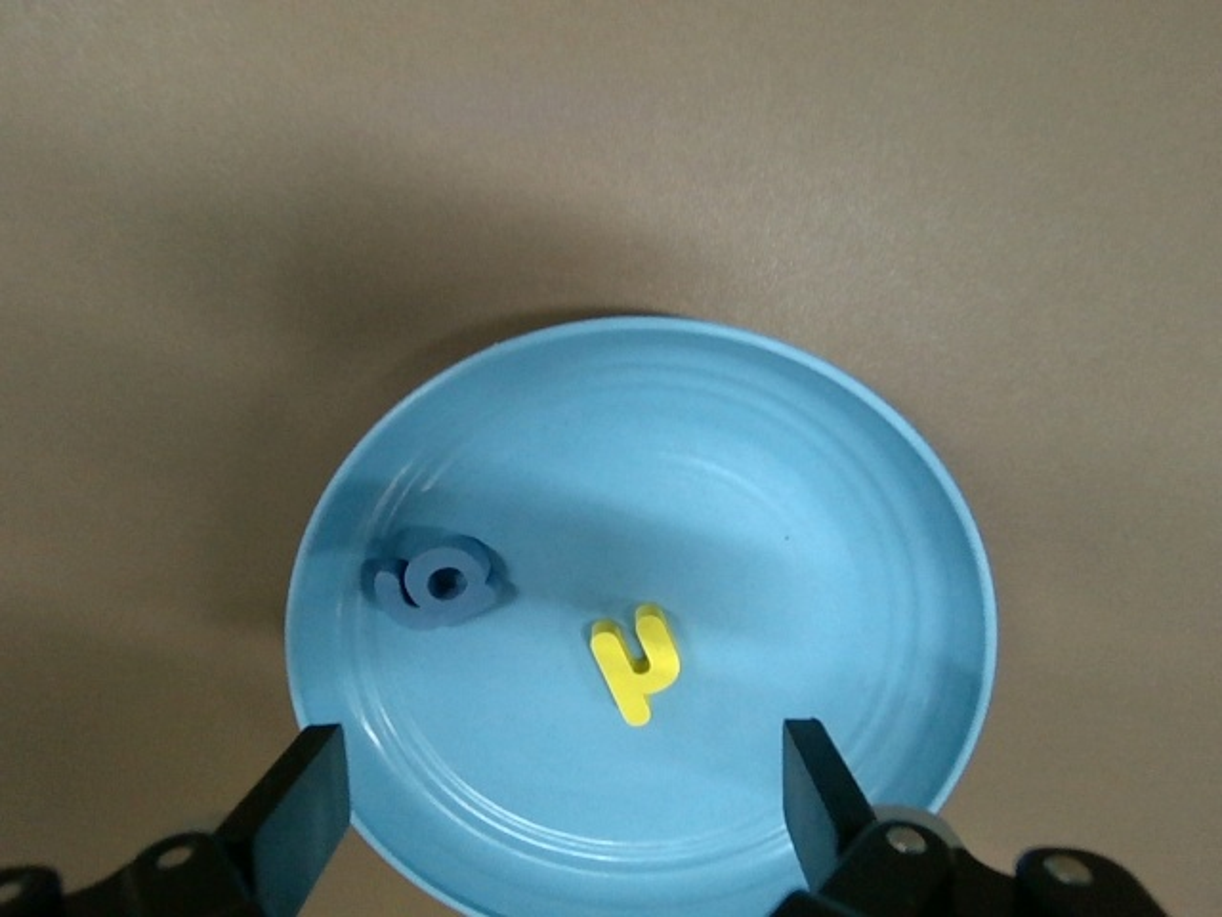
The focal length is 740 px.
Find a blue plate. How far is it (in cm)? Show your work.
Position in the image: (800, 499)
Edges: (287, 617), (995, 617)
Apparent size = 995 - 287 = 708 px
Actual size: about 19.2 cm
Depth = focal length * actual size / apparent size = 740 * 19.2 / 708 = 20.1 cm
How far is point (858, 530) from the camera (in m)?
0.215
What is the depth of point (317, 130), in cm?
19.2
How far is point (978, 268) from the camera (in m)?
0.201
